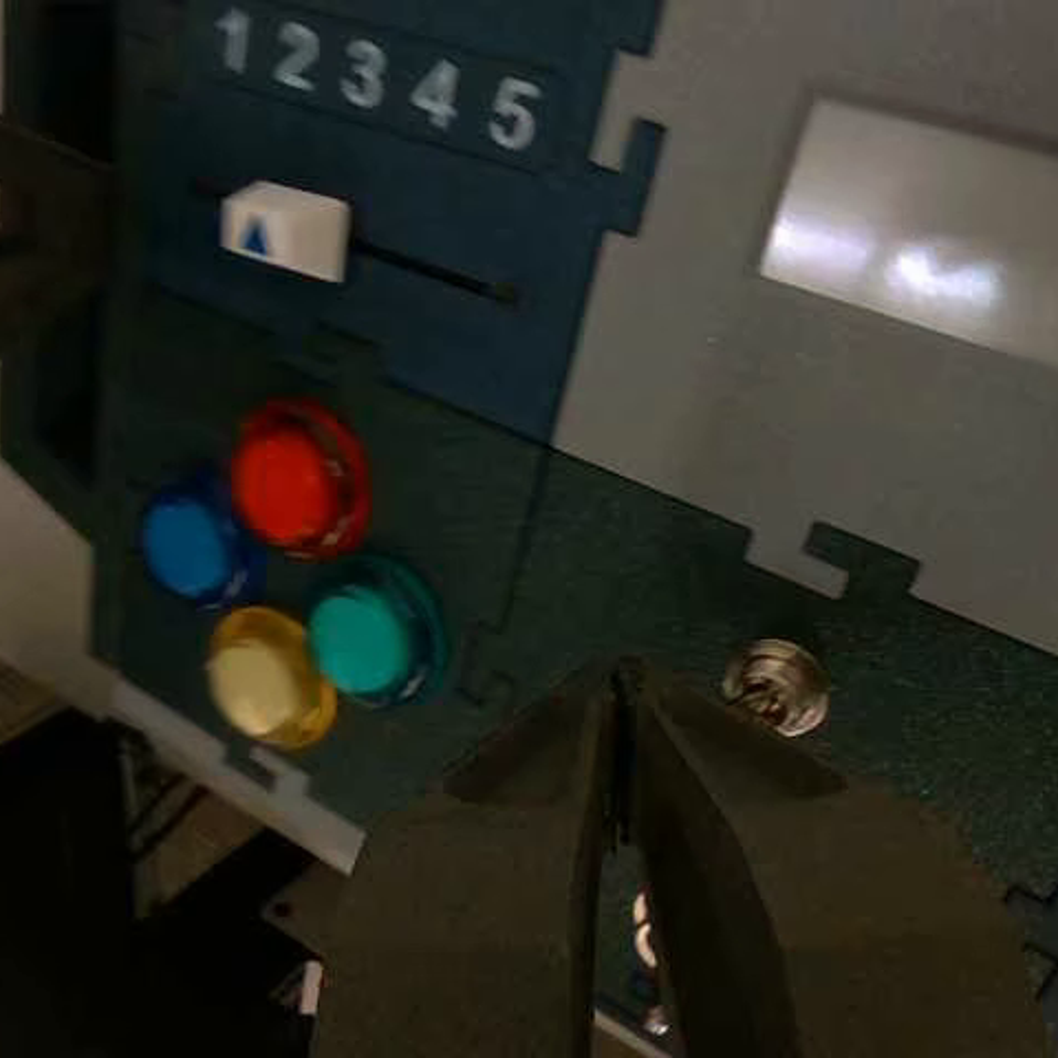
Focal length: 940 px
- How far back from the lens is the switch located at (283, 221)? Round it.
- ~0.16 meters
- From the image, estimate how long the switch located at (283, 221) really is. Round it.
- ~0.02 meters
